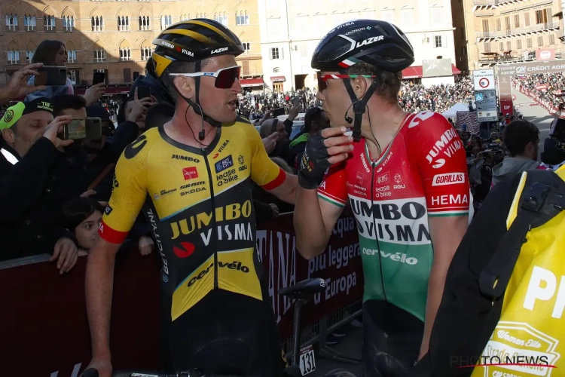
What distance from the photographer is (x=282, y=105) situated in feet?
190

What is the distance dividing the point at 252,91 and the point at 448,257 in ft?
243

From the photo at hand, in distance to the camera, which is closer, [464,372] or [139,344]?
[464,372]

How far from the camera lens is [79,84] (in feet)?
228

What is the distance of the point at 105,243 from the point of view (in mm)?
2523

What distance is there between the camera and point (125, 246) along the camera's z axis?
3.61 m

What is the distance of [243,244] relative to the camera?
8.78 feet

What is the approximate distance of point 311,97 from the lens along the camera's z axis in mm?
62062

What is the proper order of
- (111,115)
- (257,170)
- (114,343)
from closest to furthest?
1. (257,170)
2. (114,343)
3. (111,115)

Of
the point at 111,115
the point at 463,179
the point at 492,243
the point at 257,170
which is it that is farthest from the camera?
the point at 111,115

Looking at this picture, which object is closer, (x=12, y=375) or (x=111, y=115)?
(x=12, y=375)

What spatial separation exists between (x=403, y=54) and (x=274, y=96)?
207 ft

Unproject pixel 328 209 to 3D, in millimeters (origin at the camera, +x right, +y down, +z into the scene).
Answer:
(216, 102, 2723)

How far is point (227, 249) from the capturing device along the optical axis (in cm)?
262

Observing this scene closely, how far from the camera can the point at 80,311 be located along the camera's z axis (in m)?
3.40

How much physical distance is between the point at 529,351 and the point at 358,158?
144 centimetres

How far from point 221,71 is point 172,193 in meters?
0.59

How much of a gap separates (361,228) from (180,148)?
914 millimetres

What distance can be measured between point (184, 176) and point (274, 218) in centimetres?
195

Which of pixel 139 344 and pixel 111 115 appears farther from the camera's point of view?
pixel 111 115

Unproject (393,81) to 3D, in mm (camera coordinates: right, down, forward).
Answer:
(482, -463, 2498)

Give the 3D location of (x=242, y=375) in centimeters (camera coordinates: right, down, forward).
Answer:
(-18, 81, 250)

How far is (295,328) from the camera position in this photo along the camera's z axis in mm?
2666
